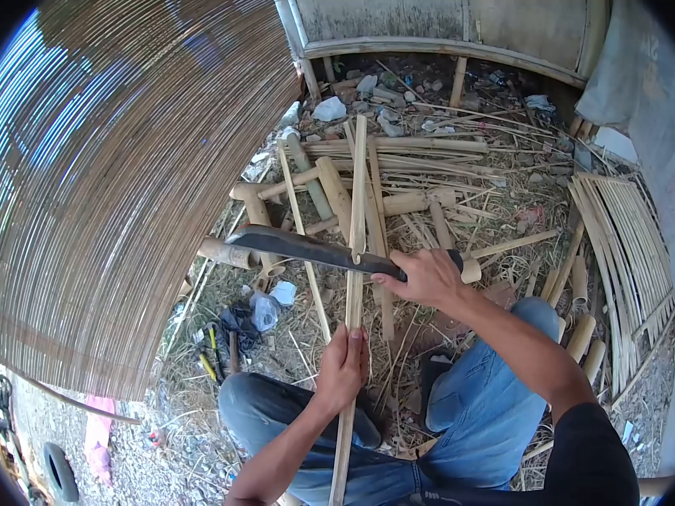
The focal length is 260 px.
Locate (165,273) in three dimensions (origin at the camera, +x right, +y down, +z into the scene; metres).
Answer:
(-0.715, 0.080, 0.903)

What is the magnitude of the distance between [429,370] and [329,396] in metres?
0.565

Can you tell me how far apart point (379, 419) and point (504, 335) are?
601 mm

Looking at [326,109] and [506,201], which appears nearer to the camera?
[506,201]

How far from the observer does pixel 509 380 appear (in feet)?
1.071

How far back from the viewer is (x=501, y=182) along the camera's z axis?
1.010m

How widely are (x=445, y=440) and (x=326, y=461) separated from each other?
22.2 centimetres

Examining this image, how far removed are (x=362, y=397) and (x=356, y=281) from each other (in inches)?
22.58

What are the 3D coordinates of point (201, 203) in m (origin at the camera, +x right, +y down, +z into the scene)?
(-0.588, -0.217, 0.997)

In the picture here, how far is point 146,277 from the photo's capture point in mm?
815

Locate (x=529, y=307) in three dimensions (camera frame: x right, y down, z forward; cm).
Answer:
(33.9, 9.3, 35.7)

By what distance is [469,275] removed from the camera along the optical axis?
802 mm

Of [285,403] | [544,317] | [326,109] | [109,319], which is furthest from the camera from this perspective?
[326,109]

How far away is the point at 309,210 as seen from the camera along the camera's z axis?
114.9 cm

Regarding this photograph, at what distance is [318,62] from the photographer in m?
1.537

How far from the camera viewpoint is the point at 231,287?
3.594ft

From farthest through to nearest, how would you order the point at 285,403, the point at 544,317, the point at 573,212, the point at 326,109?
the point at 326,109
the point at 573,212
the point at 285,403
the point at 544,317

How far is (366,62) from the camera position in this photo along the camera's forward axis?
1.867 metres

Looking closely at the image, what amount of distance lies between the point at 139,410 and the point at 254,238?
49.32 inches

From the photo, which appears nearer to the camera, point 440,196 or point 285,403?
point 285,403

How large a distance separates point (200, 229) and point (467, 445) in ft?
3.922

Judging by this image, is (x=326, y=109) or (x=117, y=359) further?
(x=326, y=109)

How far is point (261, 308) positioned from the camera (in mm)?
936
